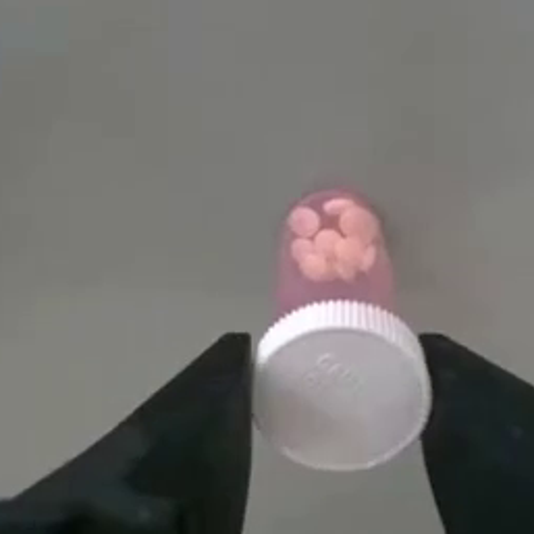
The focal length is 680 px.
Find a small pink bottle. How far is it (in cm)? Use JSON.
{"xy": [339, 360], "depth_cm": 9.3}
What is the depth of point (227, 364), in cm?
9.2
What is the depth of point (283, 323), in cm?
9.6
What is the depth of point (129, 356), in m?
0.17
